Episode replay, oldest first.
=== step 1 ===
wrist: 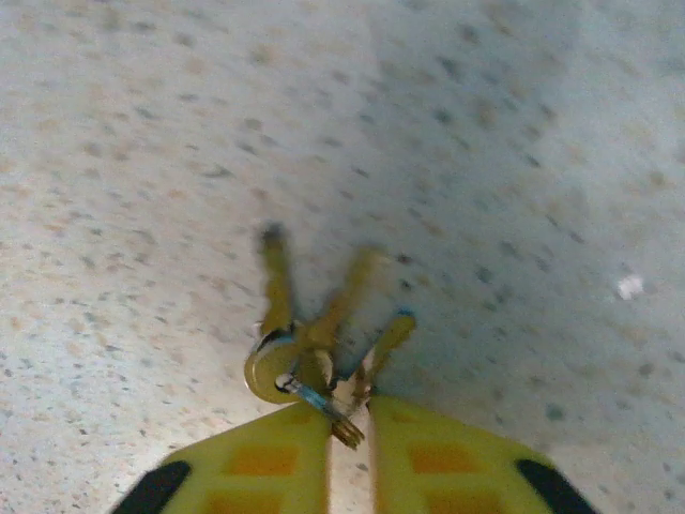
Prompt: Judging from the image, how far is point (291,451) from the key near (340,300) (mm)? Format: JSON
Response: {"value_mm": 29}

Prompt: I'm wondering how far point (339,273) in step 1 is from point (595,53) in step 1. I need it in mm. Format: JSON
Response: {"value_mm": 53}

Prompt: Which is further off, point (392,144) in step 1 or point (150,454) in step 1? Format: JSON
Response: {"value": "point (150,454) in step 1"}

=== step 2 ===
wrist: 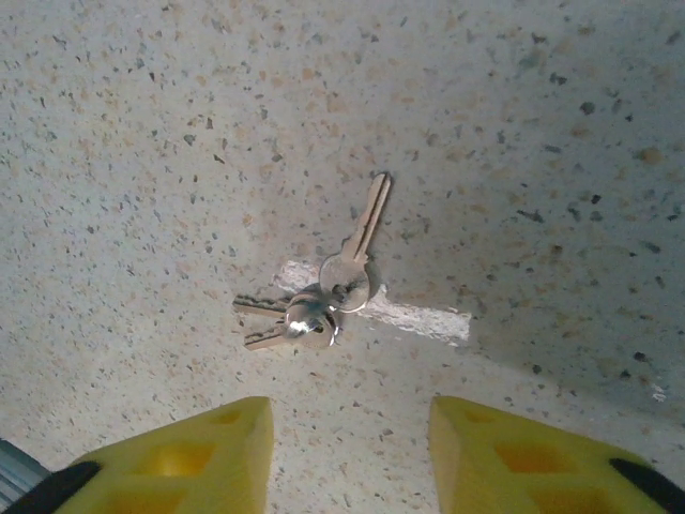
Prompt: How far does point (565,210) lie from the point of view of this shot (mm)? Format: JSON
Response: {"value_mm": 85}

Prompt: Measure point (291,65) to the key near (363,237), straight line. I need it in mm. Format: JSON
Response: {"value_mm": 46}

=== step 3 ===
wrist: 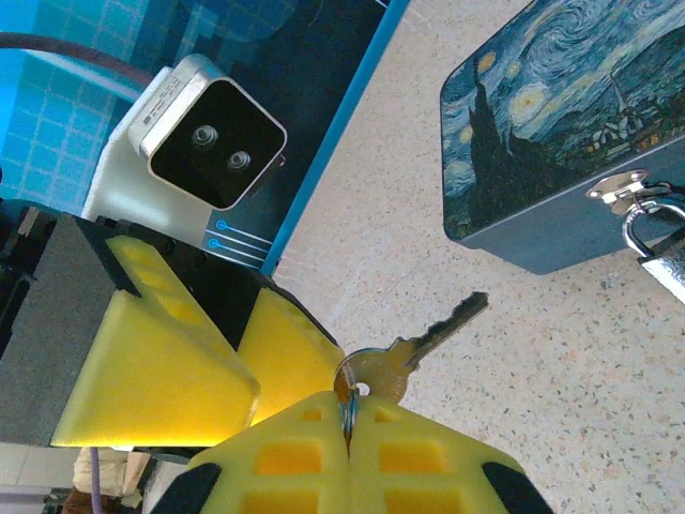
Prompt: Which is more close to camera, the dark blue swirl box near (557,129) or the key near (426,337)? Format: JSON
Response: {"value": "key"}

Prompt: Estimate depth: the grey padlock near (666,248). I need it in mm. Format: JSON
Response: {"value_mm": 179}

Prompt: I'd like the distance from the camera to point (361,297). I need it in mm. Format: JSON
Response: {"value_mm": 433}

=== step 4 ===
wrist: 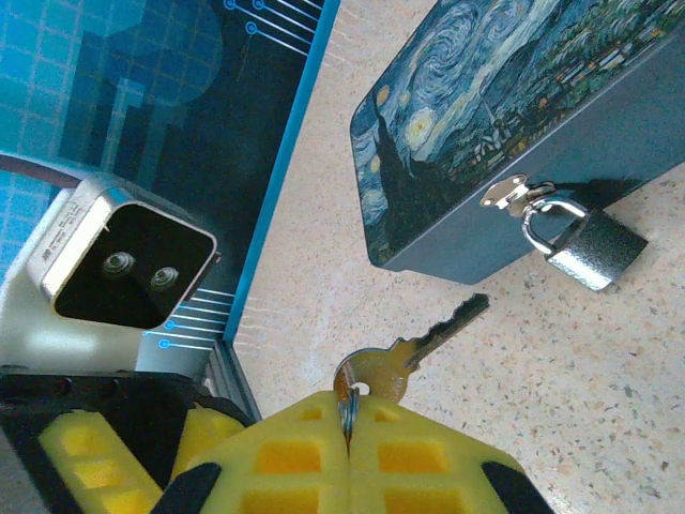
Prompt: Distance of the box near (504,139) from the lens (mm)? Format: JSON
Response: {"value_mm": 172}

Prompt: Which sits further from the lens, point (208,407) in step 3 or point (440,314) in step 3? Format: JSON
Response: {"value": "point (440,314) in step 3"}

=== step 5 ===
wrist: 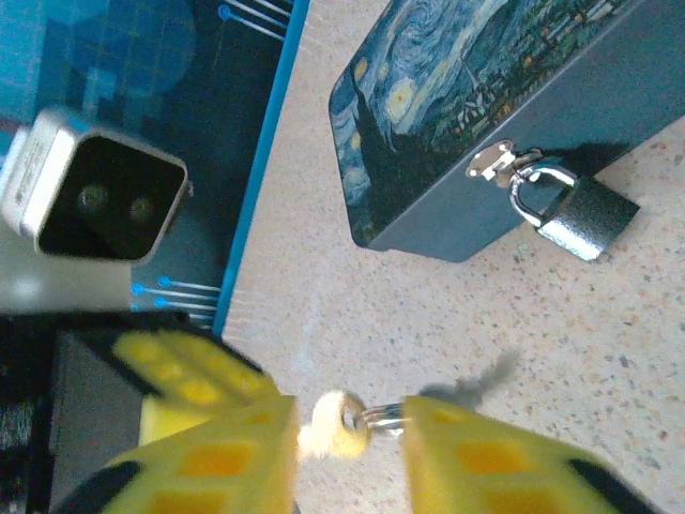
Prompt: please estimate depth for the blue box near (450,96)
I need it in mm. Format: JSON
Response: {"value_mm": 183}

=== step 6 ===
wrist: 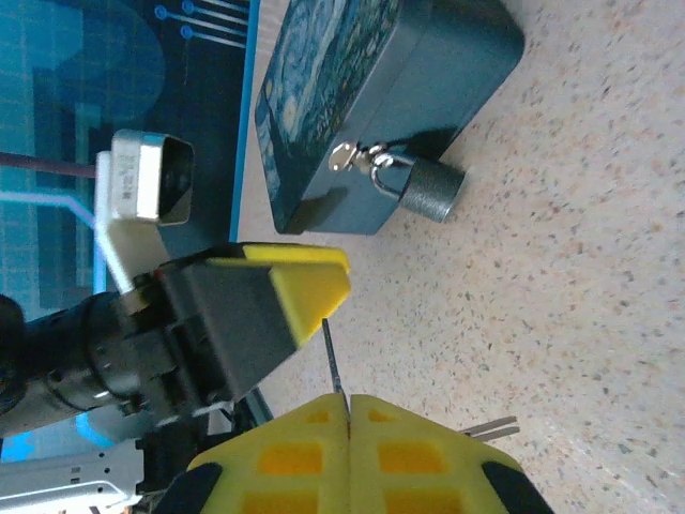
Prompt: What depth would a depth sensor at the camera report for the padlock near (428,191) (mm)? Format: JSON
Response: {"value_mm": 231}

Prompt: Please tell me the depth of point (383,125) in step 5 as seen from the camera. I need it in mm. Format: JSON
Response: {"value_mm": 224}

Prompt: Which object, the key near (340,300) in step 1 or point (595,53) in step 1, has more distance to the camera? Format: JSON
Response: {"value": "key near (340,300) in step 1"}

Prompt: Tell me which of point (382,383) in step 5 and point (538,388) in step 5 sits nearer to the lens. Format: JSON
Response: {"value": "point (538,388) in step 5"}

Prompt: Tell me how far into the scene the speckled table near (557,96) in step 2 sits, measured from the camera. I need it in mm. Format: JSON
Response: {"value_mm": 79}

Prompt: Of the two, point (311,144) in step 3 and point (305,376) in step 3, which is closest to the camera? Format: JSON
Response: {"value": "point (305,376) in step 3"}

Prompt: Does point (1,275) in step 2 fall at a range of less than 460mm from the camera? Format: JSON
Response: {"value": true}

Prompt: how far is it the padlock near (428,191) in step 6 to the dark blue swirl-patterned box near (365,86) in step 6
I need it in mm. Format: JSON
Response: {"value_mm": 68}

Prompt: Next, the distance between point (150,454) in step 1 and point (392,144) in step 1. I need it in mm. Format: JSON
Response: {"value_mm": 110}

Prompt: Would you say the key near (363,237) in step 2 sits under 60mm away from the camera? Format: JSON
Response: {"value": false}

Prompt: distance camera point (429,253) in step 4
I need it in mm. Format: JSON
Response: {"value_mm": 223}

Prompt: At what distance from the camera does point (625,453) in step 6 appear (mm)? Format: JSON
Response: {"value_mm": 156}

